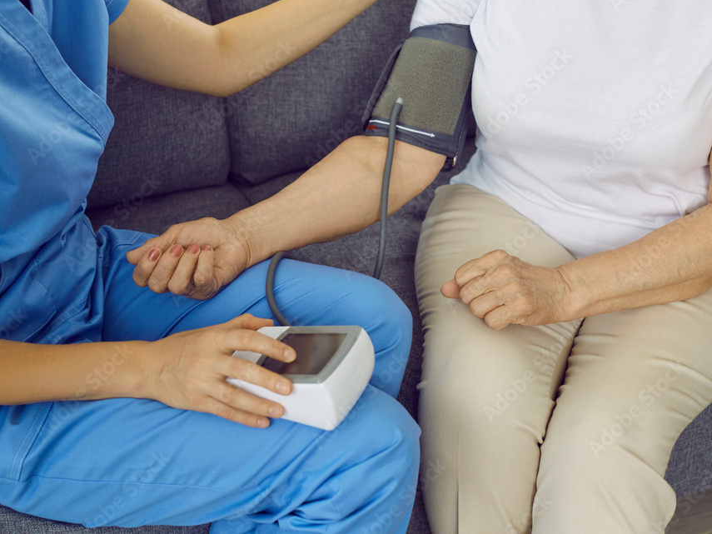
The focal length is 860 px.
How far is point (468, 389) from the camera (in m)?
0.933
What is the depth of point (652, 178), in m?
0.999
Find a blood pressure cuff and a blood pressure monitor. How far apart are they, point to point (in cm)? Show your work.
Blood pressure cuff: pixel (427, 91), depth ≈ 102.9 cm
Blood pressure monitor: pixel (317, 372), depth ≈ 75.3 cm
Gap across the image ≈ 33.0 cm
Depth gap = 102.9 - 75.3 = 27.6 cm
Straight-line distance = sqrt(gap across the image^2 + depth gap^2) = sqrt(33.0^2 + 27.6^2) = 43.0 cm
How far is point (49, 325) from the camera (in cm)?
89.1
